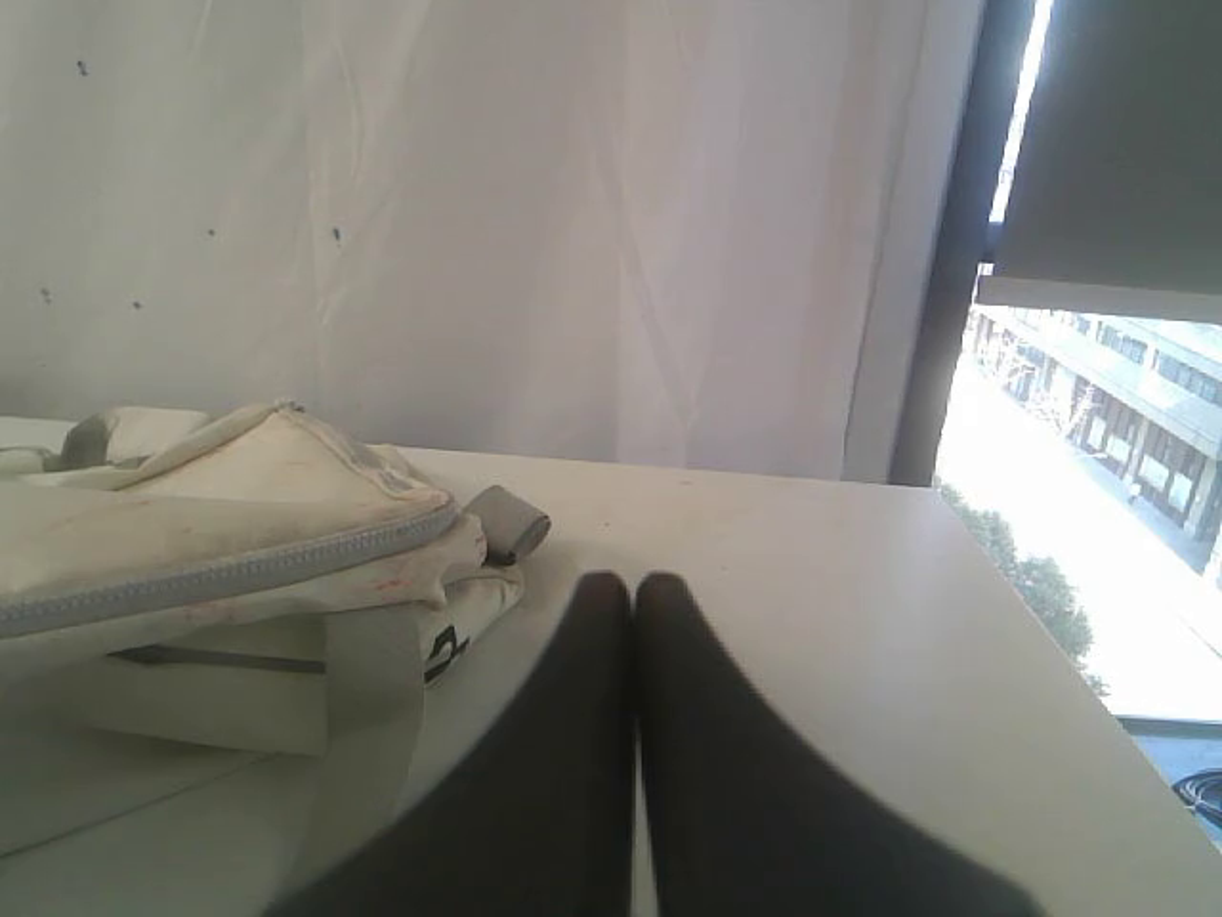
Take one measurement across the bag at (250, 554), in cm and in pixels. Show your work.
True size ~ 17.2 cm
Edge pixels: (144, 734), (326, 426)
Apparent size = sqrt((326 - 144)**2 + (734 - 426)**2) = 358 px
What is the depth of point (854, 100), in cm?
71.8
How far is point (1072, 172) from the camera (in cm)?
85.5
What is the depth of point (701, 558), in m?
0.64
